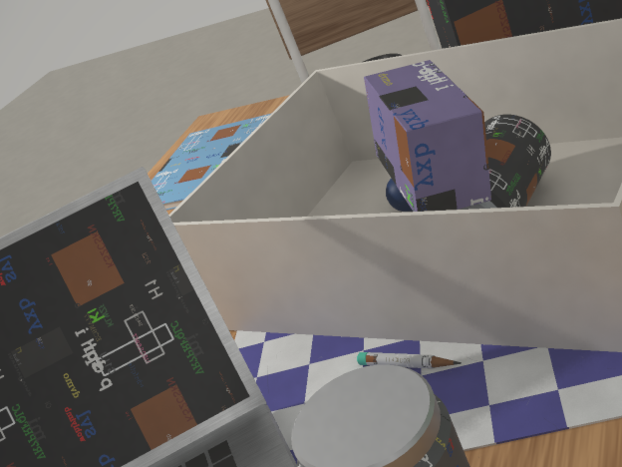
[INFO] the pen at <404, 360> distance from lens (inches): 25.7
[INFO] the box at <429, 138> distance from lens (inches): 25.1
[INFO] pixel <303, 36> distance from lens (inches): 95.3
[INFO] pixel <365, 355> distance from lens (inches): 26.5
